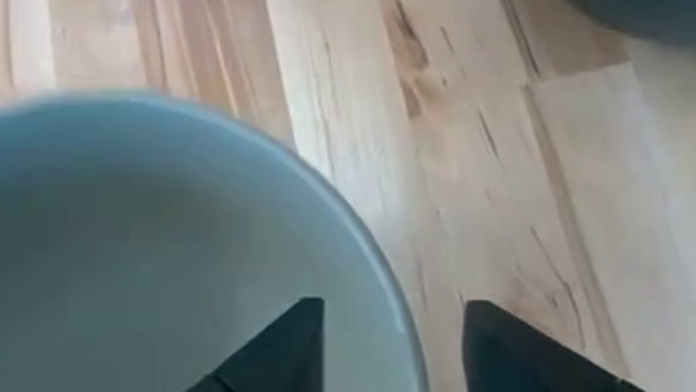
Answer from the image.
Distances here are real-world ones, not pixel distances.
What is the distance between point column 584, row 213 and point column 415, row 217, measured point to point? Answer: About 6.2 cm, straight-line.
What is the distance between point column 113, row 159 and point column 400, row 245, measured point to point? Answer: About 11.9 cm, straight-line.
What is the distance between point column 241, row 37 and point column 670, row 301, measured point to point? Answer: About 19.1 cm, straight-line.
Depth estimate for point column 626, row 306, please. Answer: 21.8 cm or so.
